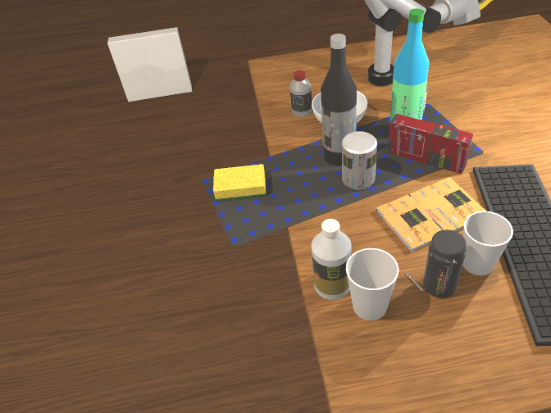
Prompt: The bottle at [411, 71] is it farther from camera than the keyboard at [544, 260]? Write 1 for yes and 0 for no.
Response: 1

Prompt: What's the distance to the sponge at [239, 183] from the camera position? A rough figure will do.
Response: 114 cm

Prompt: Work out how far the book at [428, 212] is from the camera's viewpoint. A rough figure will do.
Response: 106 cm

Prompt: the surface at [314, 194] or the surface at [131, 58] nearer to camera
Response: the surface at [314, 194]

